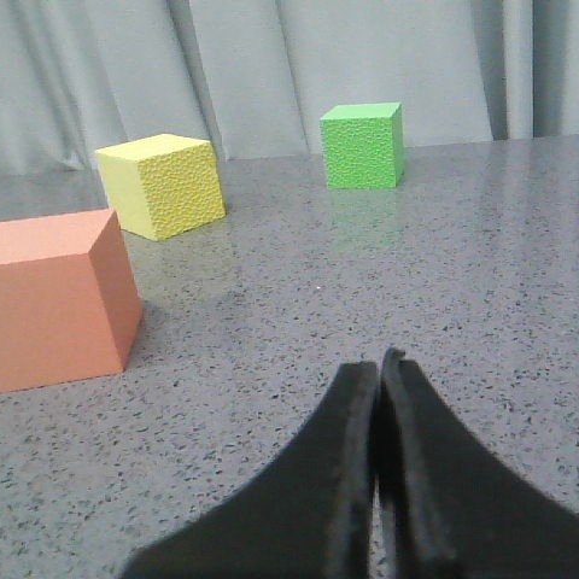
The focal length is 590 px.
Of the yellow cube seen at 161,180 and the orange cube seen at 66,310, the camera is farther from the yellow cube.
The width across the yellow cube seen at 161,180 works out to 84 mm.
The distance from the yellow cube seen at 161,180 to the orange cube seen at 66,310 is 178 mm.
